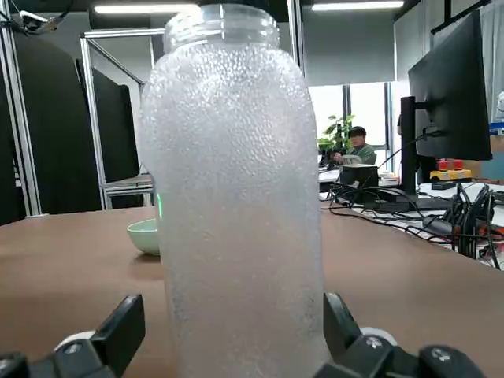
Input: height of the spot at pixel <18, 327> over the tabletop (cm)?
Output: 0.0
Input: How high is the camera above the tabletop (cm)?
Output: 17.7
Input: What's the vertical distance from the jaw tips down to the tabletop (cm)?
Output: 10.8
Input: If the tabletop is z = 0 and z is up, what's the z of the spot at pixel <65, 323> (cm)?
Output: 0.0
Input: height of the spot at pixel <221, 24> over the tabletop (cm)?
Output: 23.4
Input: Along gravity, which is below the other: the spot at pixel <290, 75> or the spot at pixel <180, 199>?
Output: spot at pixel <180, 199>
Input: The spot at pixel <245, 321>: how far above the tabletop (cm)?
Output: 10.9
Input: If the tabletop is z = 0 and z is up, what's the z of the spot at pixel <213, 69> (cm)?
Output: 21.3
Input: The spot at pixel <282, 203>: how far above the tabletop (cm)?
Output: 15.7
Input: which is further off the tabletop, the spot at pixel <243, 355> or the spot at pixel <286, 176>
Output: spot at pixel <286, 176>
